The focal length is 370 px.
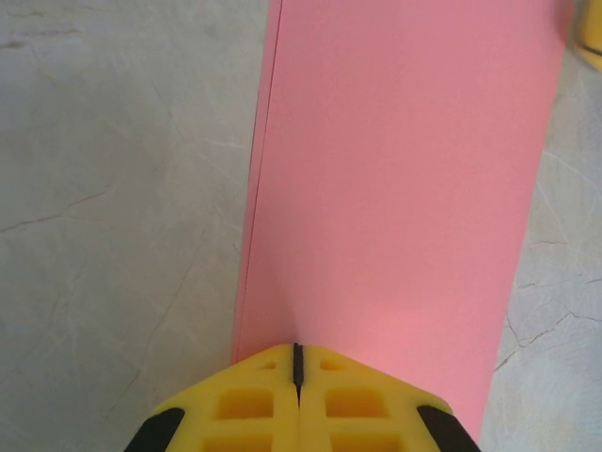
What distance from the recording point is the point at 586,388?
0.19 meters

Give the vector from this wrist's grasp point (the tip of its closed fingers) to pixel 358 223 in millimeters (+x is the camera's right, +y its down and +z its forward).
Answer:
(15, -36, 3)

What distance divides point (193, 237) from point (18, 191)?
1.19 inches

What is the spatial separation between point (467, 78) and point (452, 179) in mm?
28

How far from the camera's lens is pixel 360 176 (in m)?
0.09

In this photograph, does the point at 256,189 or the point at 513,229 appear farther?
the point at 513,229

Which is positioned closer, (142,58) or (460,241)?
(142,58)

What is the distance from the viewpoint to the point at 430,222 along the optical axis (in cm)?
10.8

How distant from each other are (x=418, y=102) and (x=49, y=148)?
8.4 cm

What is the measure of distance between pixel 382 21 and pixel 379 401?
0.08 meters

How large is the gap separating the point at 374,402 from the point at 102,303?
0.181 feet

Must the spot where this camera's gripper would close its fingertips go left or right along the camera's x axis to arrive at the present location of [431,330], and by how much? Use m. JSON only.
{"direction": "right", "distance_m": 0.043}

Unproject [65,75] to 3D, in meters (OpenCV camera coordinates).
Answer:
(-0.038, -0.025, 0.060)

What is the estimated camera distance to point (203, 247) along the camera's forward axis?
7.7 cm

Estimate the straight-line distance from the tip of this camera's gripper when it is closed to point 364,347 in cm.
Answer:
2.3

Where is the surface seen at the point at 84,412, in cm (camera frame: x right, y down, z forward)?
(-4.2, 3.7, 7.3)

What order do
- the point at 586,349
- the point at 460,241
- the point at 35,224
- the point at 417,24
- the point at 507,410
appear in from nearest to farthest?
1. the point at 35,224
2. the point at 417,24
3. the point at 460,241
4. the point at 507,410
5. the point at 586,349

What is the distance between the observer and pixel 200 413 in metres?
0.06

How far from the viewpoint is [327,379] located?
0.236ft

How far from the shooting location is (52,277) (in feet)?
0.21

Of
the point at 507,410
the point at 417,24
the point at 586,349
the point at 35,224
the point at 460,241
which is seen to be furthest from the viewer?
the point at 586,349

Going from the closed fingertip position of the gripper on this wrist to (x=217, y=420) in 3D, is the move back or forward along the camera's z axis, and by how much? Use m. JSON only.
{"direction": "back", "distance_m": 0.032}

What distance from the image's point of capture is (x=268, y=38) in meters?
0.07

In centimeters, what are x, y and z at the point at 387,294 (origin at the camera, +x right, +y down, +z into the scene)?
(2.6, 1.9, 10.5)

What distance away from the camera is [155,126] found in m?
0.07
